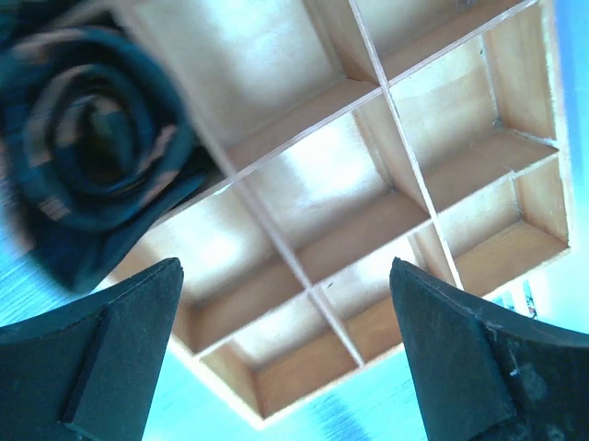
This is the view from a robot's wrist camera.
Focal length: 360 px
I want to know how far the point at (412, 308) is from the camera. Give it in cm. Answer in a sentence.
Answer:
Measured from the camera, the point at (412, 308) is 12.3cm away.
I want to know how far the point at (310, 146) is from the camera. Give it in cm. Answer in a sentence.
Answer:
Measured from the camera, the point at (310, 146) is 22.2cm away.
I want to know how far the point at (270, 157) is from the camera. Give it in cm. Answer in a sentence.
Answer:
Measured from the camera, the point at (270, 157) is 17.3cm away.
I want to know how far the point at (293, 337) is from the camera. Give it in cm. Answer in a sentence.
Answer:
Measured from the camera, the point at (293, 337) is 28.8cm away.
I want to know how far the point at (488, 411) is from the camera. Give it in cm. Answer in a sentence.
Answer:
Measured from the camera, the point at (488, 411) is 7.7cm away.
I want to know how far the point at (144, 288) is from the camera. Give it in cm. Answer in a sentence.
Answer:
Measured from the camera, the point at (144, 288) is 11.4cm away.
